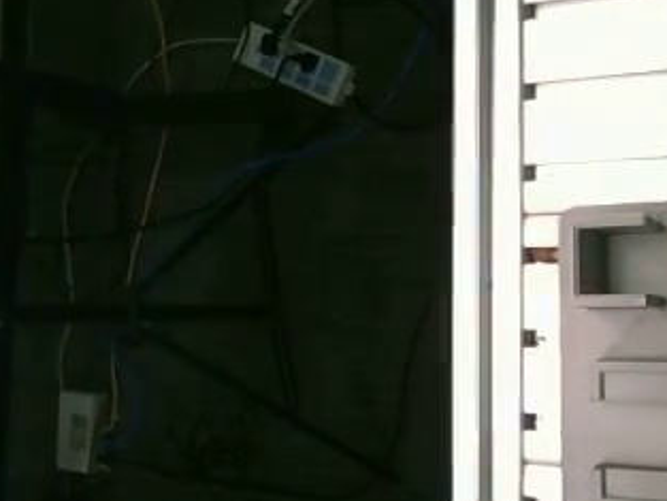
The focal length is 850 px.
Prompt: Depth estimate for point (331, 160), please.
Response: ~126.2cm

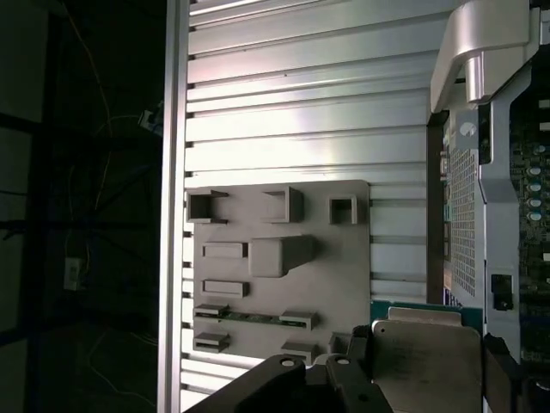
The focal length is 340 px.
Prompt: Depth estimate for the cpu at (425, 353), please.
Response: ~14.5cm

